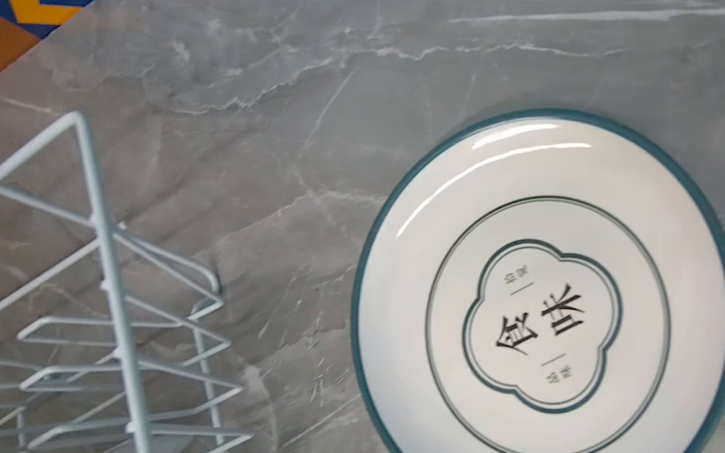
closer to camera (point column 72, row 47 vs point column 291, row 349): point column 291, row 349
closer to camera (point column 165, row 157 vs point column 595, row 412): point column 595, row 412
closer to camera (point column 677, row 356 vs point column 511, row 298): point column 677, row 356
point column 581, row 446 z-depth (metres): 0.195
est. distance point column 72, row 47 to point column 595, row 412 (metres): 0.480
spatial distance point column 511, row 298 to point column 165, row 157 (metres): 0.271
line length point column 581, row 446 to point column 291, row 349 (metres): 0.170
